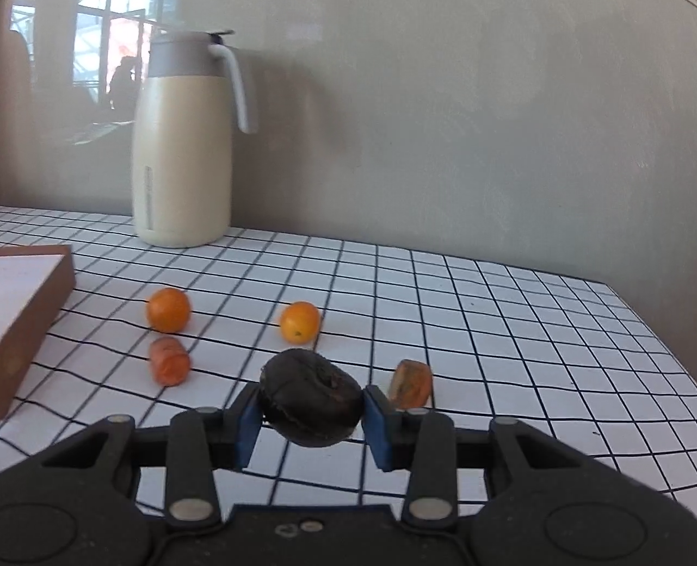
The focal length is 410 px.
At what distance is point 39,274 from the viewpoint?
0.339m

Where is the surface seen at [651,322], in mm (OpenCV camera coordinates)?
(574, 66, 608)

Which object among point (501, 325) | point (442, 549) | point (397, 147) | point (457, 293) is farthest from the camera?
point (397, 147)

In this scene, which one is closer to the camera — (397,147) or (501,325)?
(501,325)

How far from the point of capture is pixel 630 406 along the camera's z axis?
293 mm

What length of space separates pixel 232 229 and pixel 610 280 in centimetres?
61.6

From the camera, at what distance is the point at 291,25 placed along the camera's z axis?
0.486 m

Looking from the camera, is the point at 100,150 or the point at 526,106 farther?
the point at 100,150

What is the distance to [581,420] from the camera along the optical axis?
10.83 inches

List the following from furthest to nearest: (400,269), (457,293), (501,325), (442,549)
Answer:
(400,269) → (457,293) → (501,325) → (442,549)

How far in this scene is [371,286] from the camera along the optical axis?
1.471 ft

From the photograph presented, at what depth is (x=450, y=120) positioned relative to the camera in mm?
525

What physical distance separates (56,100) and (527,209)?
816mm

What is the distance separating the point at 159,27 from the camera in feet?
1.603

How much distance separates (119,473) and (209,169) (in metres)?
0.452

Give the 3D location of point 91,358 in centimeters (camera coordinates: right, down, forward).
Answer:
(-20.0, 5.8, 26.9)

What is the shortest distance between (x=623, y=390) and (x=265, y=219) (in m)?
0.523

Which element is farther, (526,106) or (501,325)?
(526,106)

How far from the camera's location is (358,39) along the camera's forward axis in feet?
1.606

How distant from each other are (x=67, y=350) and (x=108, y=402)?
0.269 ft

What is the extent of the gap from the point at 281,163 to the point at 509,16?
405 millimetres

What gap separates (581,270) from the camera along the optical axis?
23.20 inches

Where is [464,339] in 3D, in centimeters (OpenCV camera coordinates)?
(11.1, 5.2, 37.3)
